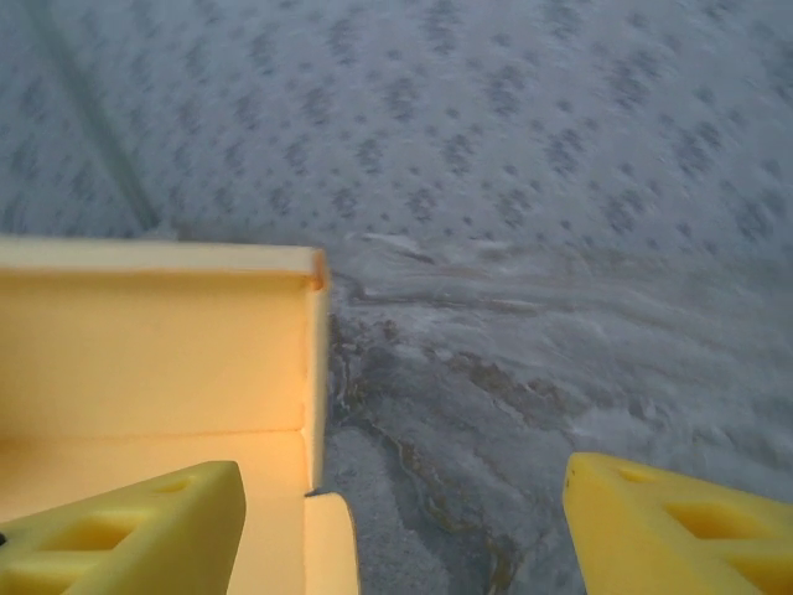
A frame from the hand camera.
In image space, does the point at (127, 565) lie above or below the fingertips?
below

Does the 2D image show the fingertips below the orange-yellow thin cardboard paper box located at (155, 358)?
yes

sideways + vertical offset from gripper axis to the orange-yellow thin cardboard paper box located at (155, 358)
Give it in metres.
left 0.10 metres, down 0.04 metres

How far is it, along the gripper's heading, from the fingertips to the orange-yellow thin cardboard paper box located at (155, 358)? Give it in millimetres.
104 millimetres

